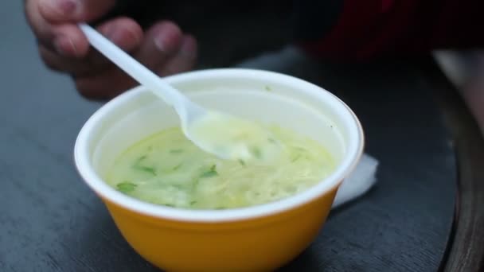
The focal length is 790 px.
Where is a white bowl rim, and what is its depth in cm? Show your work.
Pixel: (217, 214)
Edge pixels: (76, 164), (363, 147)
Apparent span = √((363 − 76)² + (164 − 147)²) = 288 px
Actual span ≈ 11.8 cm
Distance = focal length × actual span / apparent span = 790 × 11.8 / 288 = 32.4 cm
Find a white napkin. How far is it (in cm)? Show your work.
Pixel: (357, 180)
Edge pixels: (333, 207), (376, 159)
Apparent span = √((376 − 333)² + (207 − 159)²) = 64 px
Actual span ≈ 3.4 cm
Distance = focal length × actual span / apparent span = 790 × 3.4 / 64 = 42.0 cm
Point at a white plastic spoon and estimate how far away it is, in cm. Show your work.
Pixel: (193, 115)
Edge pixels: (79, 25), (268, 160)
Apparent span = √((268 − 79)² + (160 − 25)²) = 232 px
Actual span ≈ 11.7 cm
Distance = focal length × actual span / apparent span = 790 × 11.7 / 232 = 39.8 cm
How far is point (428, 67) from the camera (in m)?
0.541
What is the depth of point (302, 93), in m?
0.400
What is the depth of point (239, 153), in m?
0.389
